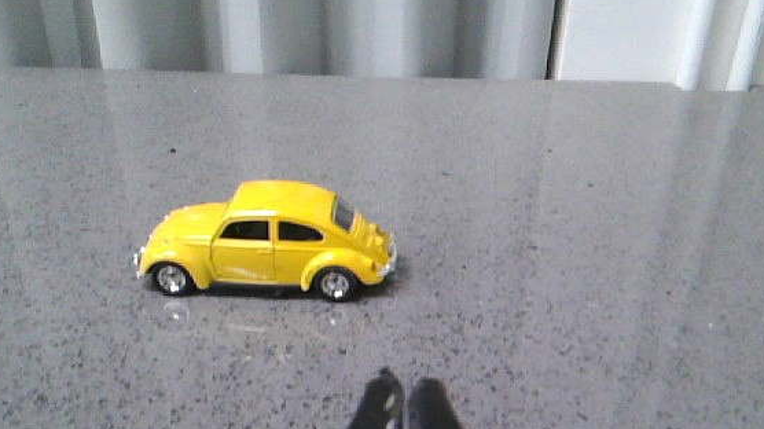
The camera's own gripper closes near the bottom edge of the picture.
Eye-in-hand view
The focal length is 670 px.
Right now, the yellow beetle is 0.174 meters from the gripper tips.
